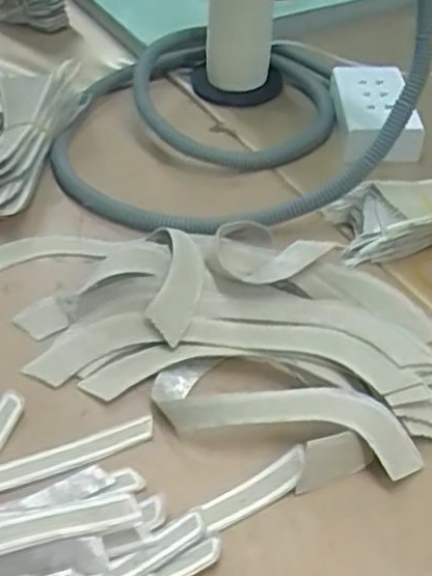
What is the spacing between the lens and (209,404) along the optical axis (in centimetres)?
42.4

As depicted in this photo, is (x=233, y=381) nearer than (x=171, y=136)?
Yes

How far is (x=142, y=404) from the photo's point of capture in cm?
45.3

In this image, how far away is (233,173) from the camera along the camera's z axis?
2.097 ft

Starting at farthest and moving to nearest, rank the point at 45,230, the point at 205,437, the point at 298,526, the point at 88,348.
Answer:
the point at 45,230
the point at 88,348
the point at 205,437
the point at 298,526

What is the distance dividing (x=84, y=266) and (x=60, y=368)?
10.0 cm

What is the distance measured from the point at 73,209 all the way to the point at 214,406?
25.2 cm

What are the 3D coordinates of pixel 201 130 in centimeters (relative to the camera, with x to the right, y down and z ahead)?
(-1.4, -15.2, 66.9)

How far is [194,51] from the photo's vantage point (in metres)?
0.729

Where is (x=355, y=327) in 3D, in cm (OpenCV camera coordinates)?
(9.4, 2.6, 47.4)

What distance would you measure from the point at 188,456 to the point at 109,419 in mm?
56

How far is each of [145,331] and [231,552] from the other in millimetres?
161

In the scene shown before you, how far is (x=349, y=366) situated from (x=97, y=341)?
6.72 inches

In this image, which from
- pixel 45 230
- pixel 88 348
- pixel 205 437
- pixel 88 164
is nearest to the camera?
pixel 205 437

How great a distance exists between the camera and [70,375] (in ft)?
1.556

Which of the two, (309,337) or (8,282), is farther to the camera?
(8,282)

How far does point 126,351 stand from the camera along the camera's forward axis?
0.482 metres

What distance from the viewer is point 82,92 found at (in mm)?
690

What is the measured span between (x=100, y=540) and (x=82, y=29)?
645 mm

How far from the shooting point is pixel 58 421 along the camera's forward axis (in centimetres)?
44.9

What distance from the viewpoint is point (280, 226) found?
56.2 centimetres

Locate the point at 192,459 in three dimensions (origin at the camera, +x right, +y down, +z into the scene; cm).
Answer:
(-1.4, 10.2, 42.8)
